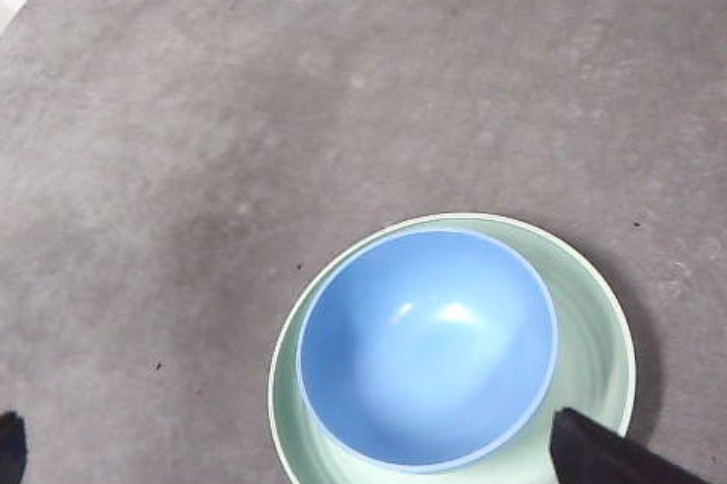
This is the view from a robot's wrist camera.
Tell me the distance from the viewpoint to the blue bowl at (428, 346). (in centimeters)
42.8 centimetres

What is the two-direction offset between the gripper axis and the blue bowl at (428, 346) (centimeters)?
right by 8.4 centimetres, down by 13.0 centimetres

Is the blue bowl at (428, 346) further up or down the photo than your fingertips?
up

